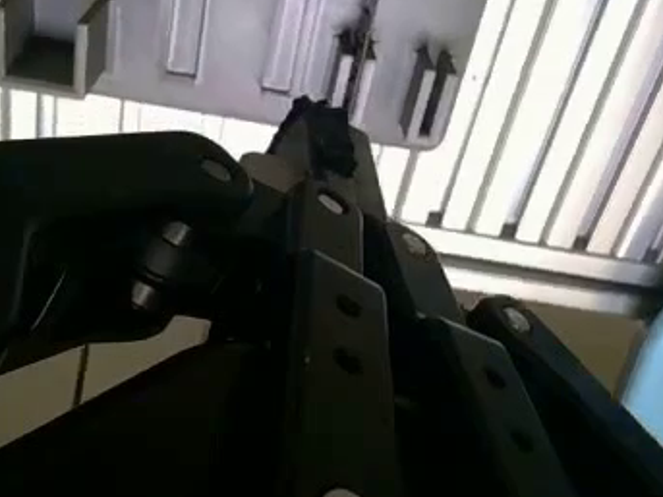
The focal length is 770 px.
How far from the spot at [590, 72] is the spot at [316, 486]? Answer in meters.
0.325 m.
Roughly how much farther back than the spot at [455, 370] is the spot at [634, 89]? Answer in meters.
0.263 m.
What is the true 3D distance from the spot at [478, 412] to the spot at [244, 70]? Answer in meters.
0.272 m.
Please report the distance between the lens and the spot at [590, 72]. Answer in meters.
0.351 m.
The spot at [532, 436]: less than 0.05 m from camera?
No.
